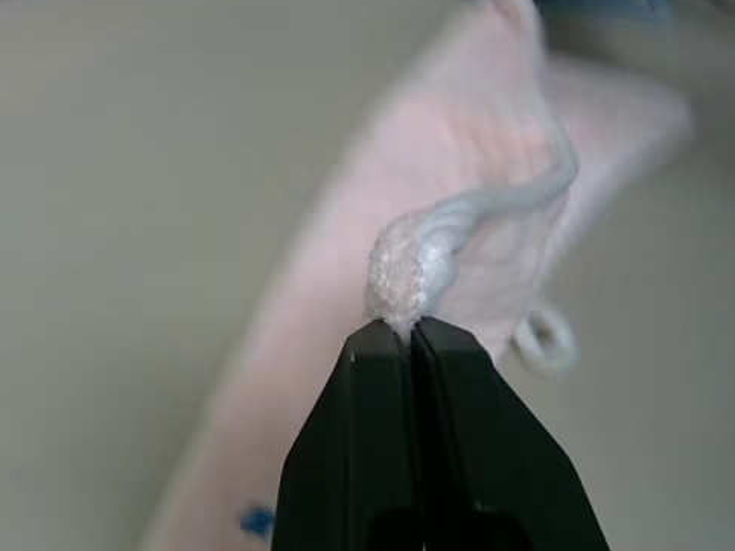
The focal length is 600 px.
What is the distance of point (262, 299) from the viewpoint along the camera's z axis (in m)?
0.250

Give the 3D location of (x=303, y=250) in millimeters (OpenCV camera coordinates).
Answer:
(-28, -11, 266)

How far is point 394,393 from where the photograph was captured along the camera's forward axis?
71mm

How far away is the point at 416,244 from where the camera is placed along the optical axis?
102mm

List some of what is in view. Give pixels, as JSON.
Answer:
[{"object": "towel", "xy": [460, 166]}]

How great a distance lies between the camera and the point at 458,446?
6.6 centimetres

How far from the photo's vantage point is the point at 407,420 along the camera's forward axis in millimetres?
68

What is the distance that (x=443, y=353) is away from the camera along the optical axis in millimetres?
78

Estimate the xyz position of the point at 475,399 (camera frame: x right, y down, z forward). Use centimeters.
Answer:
(1.3, 1.5, 7.1)

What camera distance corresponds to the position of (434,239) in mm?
104

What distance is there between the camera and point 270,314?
9.52 inches

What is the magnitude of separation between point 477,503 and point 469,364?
2.0cm
